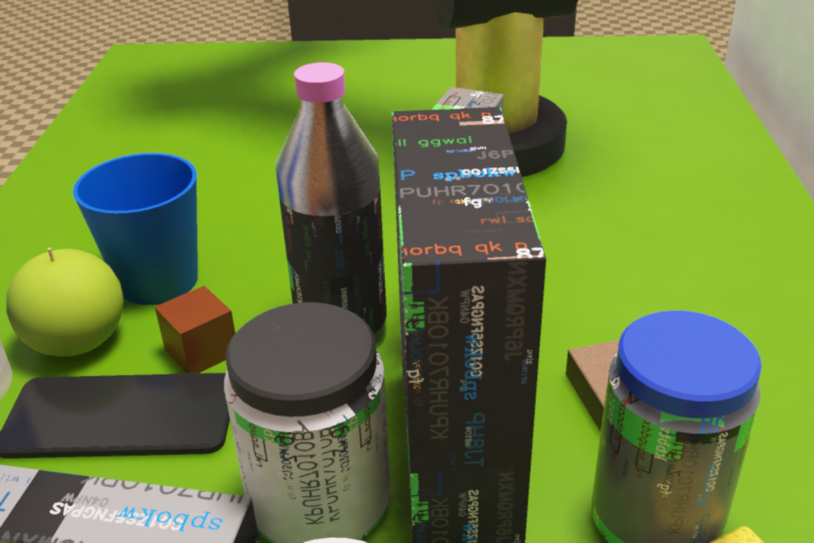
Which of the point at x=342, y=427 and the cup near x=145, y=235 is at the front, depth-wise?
The point at x=342, y=427 is closer.
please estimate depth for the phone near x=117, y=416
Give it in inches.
Approximately 23.2 in.
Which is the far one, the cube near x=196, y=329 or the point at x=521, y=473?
The cube near x=196, y=329 is further.
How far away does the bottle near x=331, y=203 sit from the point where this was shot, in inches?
It's 22.3 in away.
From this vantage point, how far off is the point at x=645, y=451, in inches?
Estimated at 17.6 in.
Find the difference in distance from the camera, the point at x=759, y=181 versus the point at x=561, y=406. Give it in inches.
9.1 in.
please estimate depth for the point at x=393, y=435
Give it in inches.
That's 22.8 in.
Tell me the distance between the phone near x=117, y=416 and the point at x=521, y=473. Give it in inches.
Approximately 10.9 in.
